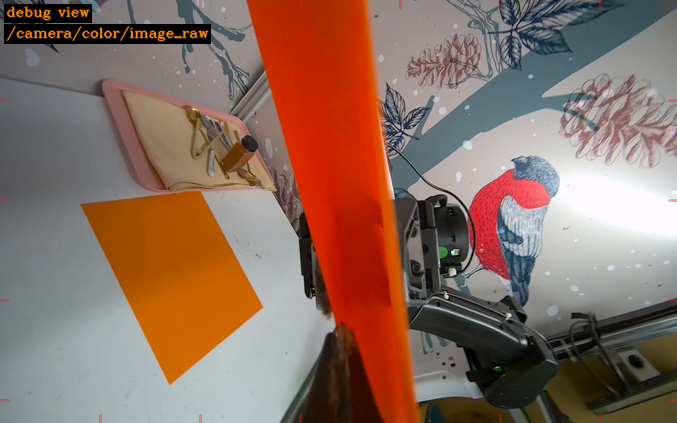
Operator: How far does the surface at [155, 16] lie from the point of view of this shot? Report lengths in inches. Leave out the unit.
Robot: 18.9
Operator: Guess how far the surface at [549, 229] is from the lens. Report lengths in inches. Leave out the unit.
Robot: 22.3
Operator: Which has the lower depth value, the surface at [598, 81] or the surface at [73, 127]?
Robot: surface at [73, 127]
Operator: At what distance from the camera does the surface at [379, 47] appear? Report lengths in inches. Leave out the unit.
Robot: 25.1
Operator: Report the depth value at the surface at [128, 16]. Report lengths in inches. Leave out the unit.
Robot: 17.8
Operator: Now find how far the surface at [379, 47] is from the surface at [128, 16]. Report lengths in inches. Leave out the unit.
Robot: 21.6
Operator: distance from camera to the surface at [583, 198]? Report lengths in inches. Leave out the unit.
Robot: 21.0
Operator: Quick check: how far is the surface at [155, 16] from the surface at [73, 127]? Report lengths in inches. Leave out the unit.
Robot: 10.2
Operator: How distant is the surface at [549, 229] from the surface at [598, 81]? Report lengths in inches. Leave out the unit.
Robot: 12.0
